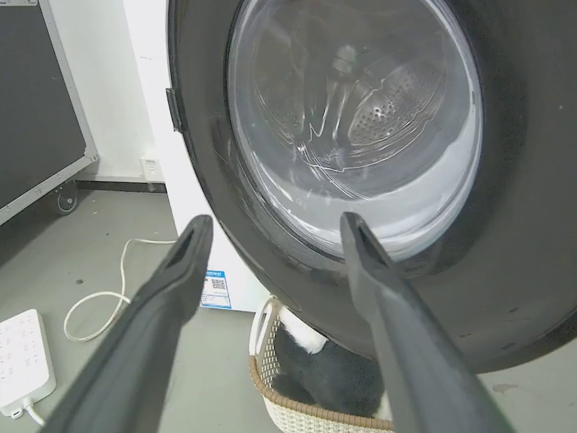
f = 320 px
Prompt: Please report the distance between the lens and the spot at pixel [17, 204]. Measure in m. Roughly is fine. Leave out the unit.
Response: 0.90

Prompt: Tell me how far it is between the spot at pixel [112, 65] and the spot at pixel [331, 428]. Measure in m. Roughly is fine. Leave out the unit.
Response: 1.16

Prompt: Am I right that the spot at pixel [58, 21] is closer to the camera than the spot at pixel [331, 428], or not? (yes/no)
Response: no

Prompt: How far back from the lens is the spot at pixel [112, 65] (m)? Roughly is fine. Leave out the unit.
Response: 1.01

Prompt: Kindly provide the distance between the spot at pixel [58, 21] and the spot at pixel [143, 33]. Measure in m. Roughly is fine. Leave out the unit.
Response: 0.85

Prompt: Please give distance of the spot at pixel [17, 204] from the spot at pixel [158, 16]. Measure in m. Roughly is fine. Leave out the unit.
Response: 0.84

